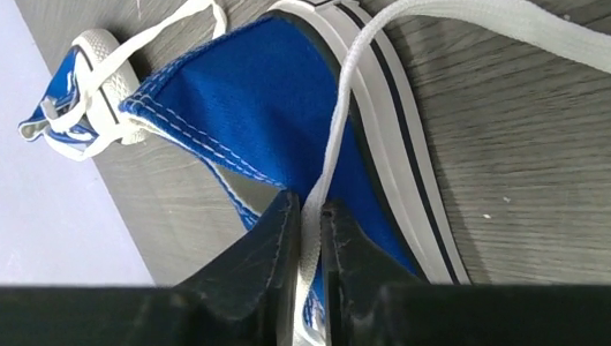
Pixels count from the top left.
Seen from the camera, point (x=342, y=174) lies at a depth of 6 inches.
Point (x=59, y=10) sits 19 inches from the camera.
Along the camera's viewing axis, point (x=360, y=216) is 6 inches out.
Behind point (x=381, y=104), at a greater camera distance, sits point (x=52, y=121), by 9 inches.
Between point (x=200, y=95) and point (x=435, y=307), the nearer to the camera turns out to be point (x=435, y=307).
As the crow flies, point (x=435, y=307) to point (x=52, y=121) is 16 inches.
